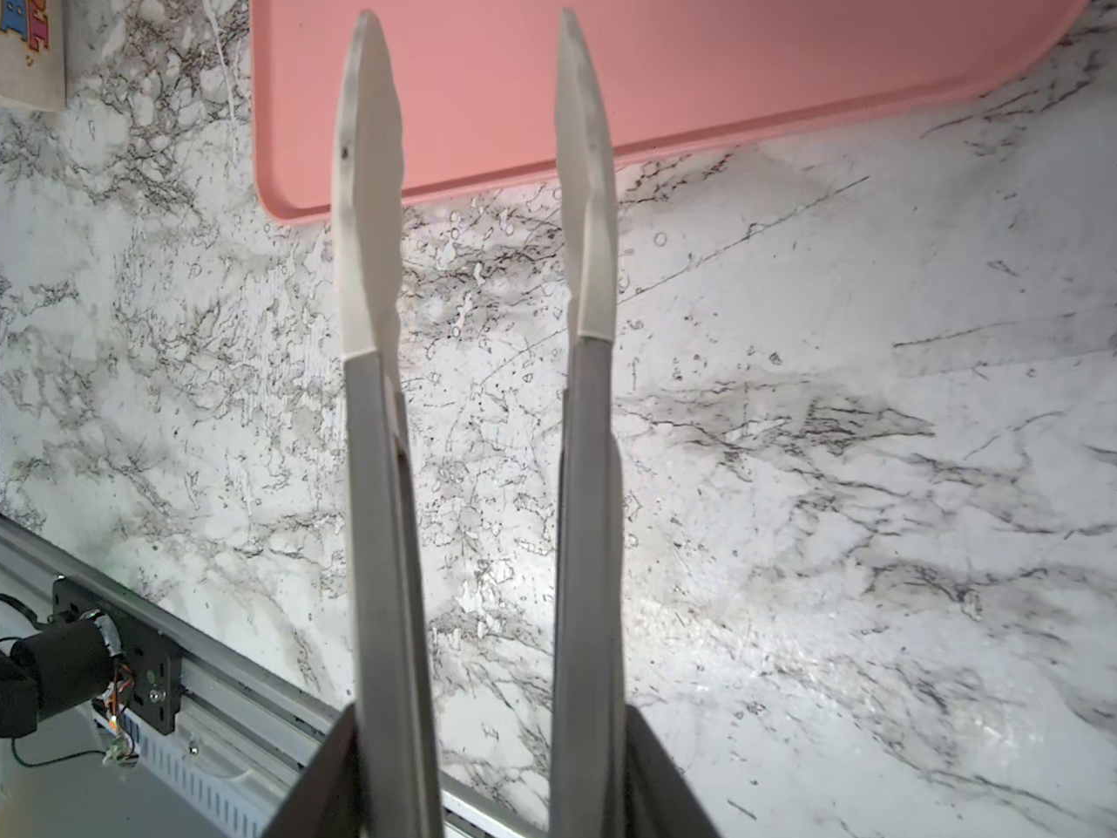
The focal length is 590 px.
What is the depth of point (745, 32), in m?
0.224
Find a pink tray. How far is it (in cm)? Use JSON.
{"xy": [767, 17], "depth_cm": 21.9}
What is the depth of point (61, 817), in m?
0.597
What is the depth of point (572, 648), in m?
0.081
